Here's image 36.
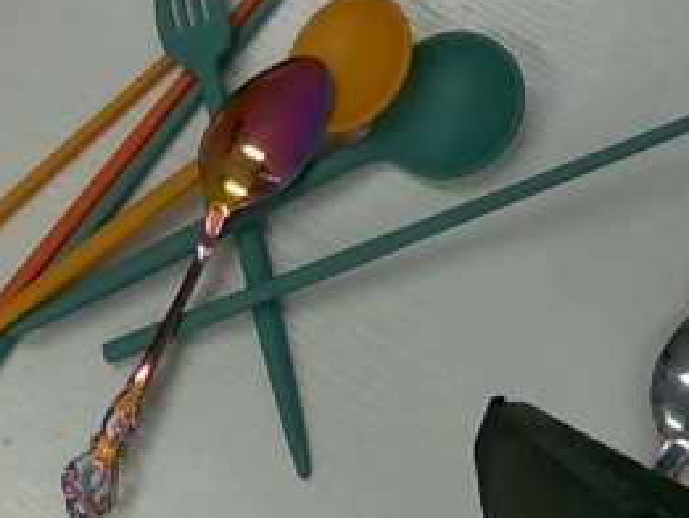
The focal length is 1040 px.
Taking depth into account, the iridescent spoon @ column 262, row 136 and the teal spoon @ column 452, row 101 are 0.06 metres apart.
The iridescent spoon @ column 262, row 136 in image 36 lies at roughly 0.31 metres from the camera.
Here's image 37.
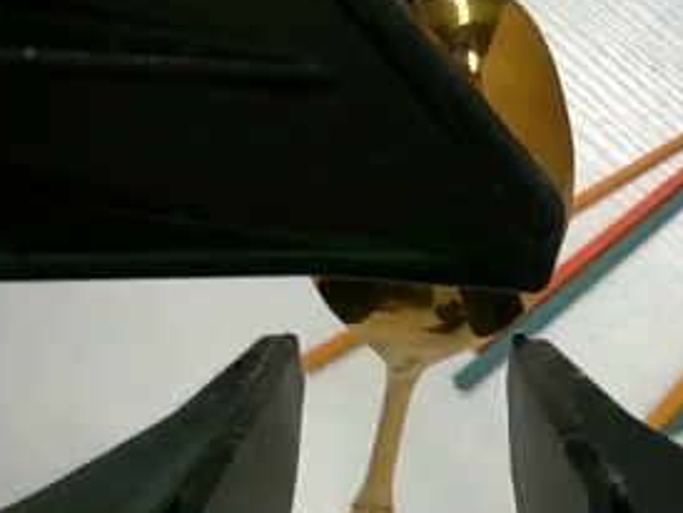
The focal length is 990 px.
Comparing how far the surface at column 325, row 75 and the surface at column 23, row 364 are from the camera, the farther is the surface at column 23, row 364.
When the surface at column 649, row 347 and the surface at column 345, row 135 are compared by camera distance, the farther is the surface at column 649, row 347.
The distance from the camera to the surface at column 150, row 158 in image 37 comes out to 0.11 metres.
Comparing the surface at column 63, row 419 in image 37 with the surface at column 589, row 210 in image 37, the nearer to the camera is the surface at column 589, row 210 in image 37.
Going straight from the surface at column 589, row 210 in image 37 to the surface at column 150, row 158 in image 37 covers 0.31 metres.
